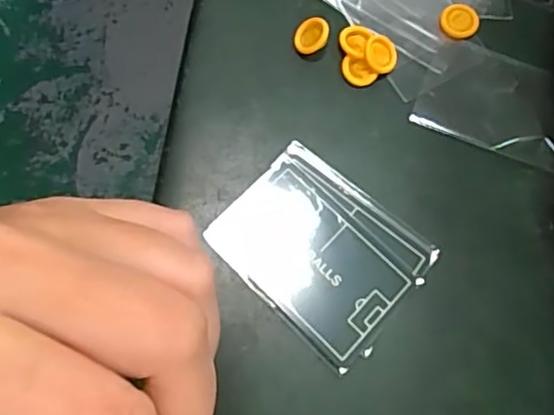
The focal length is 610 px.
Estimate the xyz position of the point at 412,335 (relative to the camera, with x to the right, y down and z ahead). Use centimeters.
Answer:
(6.1, 5.6, 28.5)

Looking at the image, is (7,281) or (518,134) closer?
(7,281)

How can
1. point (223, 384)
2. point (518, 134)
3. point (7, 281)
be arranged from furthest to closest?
1. point (518, 134)
2. point (223, 384)
3. point (7, 281)

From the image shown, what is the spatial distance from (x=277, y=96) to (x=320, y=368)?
5.42 inches

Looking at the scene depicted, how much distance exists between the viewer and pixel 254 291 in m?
0.287

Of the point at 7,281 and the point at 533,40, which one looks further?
the point at 533,40

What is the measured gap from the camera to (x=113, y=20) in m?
1.182

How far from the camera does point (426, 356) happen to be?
0.284 meters

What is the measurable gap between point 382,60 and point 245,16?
81mm

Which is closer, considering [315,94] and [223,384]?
[223,384]

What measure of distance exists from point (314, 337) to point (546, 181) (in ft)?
0.455

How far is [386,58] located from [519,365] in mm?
161

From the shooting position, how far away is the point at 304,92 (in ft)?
1.062

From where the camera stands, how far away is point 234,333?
28.5 centimetres

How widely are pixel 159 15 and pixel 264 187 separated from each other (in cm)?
98.4

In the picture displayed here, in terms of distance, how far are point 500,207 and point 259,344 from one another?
5.31 inches

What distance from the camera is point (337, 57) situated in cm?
32.2

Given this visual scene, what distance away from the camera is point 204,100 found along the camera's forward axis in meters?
0.320

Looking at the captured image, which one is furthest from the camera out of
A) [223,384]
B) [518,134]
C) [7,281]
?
[518,134]

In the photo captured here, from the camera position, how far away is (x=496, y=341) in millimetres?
288

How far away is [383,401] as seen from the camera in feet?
0.916

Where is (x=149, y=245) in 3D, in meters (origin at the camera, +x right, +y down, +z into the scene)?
(-0.032, 0.009, 0.158)

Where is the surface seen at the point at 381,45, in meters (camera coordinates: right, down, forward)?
(0.056, -0.087, 0.317)
